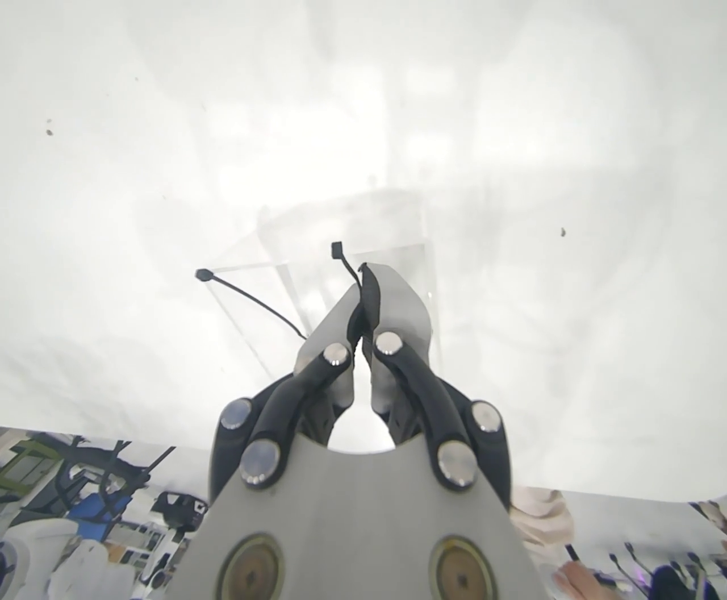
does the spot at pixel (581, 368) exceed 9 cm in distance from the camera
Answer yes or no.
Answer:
Yes
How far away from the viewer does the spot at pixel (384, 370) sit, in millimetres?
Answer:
Around 79 mm.
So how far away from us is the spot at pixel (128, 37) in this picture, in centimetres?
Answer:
Looks like 9.2 cm.
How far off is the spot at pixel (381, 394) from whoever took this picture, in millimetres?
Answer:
Estimated at 82 mm.
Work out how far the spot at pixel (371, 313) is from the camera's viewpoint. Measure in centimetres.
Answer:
Approximately 9.6 cm.
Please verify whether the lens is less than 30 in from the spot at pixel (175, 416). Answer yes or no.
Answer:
Yes
